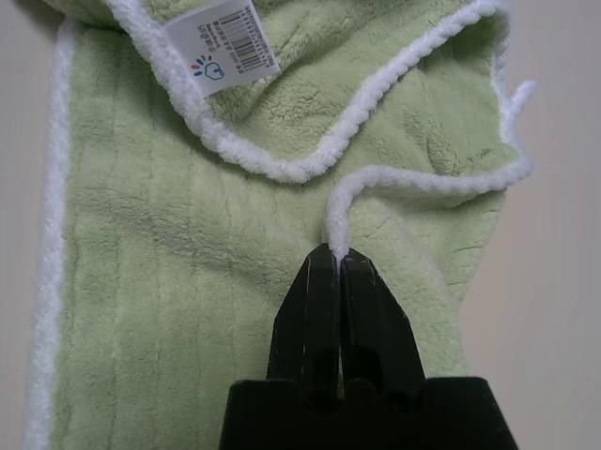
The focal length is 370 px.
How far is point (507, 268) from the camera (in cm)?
19.3
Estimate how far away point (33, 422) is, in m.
0.10
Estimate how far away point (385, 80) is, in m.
0.16
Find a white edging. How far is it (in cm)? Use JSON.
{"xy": [47, 337], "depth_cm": 10.6}
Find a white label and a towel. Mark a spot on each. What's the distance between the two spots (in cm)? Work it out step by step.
White label: at (220, 41), depth: about 10.7 cm
Towel: at (191, 201), depth: about 11.7 cm
Difference across the image: about 4.7 cm
Depth difference = 11.7 - 10.7 = 1.0 cm
Total distance = sqrt(difference across the image^2 + depth difference^2) = sqrt(4.7^2 + 1.0^2) = 4.8 cm
